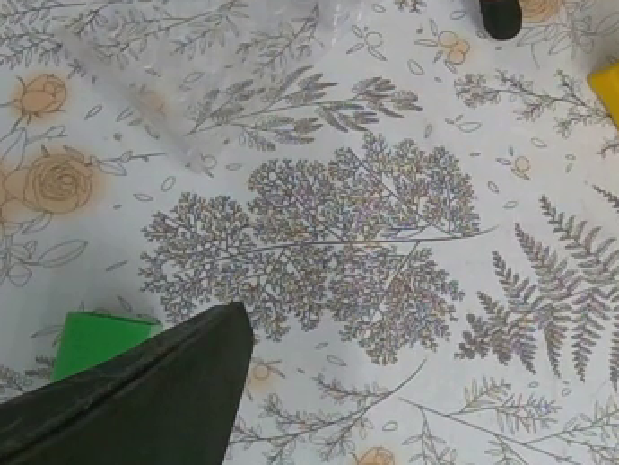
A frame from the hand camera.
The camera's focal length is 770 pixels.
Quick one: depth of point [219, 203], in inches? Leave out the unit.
14.3
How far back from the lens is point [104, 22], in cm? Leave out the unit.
37.2
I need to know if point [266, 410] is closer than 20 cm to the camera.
no
